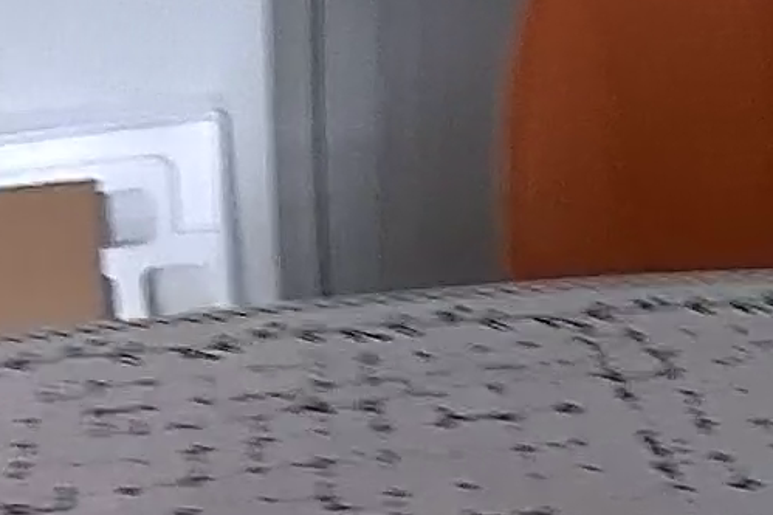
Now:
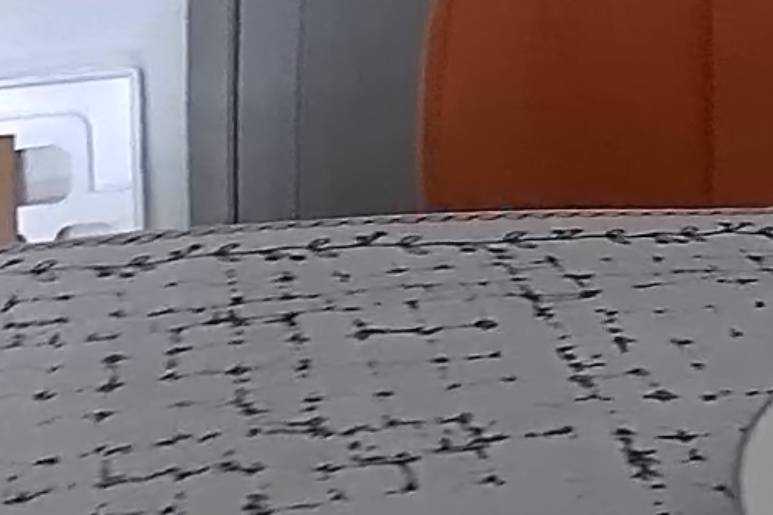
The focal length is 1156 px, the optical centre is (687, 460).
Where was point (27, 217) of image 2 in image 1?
[114, 260]
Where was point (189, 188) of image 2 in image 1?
[276, 231]
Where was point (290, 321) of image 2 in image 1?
[373, 408]
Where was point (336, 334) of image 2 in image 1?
[420, 421]
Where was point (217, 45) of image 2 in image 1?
[298, 87]
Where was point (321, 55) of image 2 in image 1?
[402, 94]
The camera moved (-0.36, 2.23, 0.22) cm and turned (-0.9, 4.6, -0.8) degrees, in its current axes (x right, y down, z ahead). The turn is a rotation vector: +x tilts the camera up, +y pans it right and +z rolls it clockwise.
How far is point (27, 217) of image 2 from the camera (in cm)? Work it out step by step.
Match in image 1: (114, 260)
Lens distortion: too large to triangulate
Estimated depth ≈ 144.5 cm
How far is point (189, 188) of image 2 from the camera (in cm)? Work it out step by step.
Match in image 1: (276, 231)
Lens distortion: too large to triangulate
Estimated depth ≈ 155.3 cm
